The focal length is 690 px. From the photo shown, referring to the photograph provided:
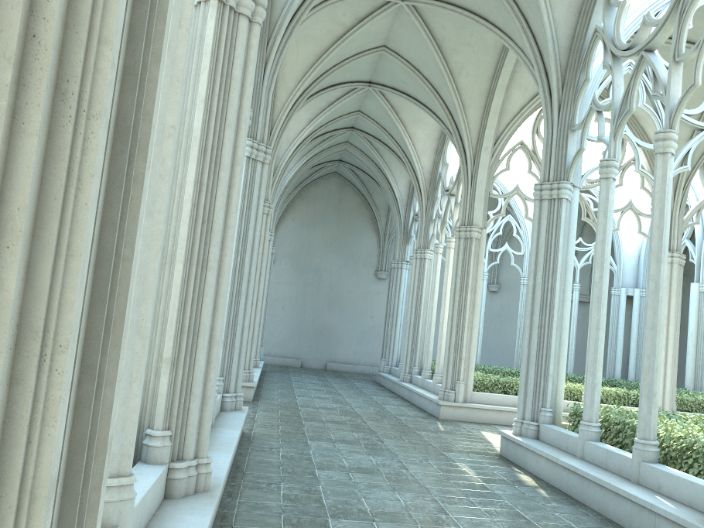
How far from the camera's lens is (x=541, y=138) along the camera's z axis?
49.8 ft

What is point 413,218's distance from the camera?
22.0 metres

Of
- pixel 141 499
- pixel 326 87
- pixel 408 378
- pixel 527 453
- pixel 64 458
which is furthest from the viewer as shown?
pixel 408 378

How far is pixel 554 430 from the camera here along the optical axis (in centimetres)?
910

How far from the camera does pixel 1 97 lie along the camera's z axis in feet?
3.66

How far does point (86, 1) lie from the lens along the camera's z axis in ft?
3.99

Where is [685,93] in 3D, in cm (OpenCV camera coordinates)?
(348, -178, 710)

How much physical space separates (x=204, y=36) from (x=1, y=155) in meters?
4.04

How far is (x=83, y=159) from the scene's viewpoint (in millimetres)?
1219

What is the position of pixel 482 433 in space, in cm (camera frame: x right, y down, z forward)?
(238, 308, 1247)

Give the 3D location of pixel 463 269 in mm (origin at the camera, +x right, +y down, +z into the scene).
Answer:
(2375, 107, 14526)

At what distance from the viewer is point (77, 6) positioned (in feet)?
3.98

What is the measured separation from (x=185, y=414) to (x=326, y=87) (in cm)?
1230

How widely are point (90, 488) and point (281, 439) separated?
825 centimetres

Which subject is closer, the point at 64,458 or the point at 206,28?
the point at 64,458

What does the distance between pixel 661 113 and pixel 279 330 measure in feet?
61.0

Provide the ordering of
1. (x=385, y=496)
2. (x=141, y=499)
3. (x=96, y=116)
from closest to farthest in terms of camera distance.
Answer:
(x=96, y=116)
(x=141, y=499)
(x=385, y=496)

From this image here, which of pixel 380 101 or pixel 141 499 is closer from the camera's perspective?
pixel 141 499

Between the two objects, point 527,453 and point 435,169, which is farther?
point 435,169

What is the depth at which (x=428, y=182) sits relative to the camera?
63.0ft

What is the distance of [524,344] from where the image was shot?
9.97 metres

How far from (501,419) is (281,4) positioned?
9.17m

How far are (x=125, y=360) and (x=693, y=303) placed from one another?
2017cm
